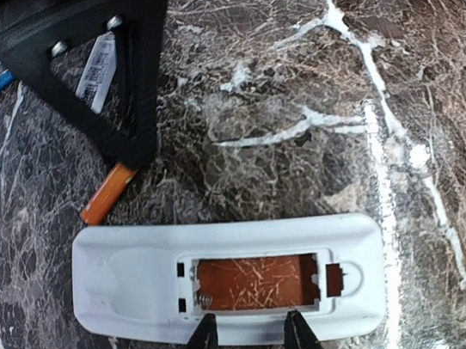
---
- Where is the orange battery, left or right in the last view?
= left
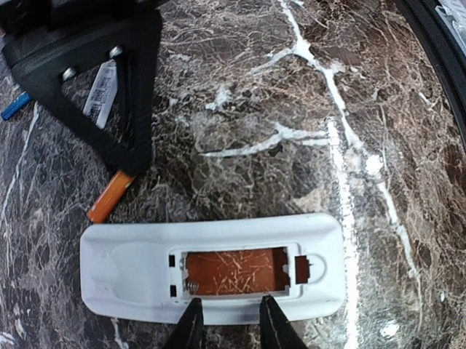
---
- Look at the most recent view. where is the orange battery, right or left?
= left
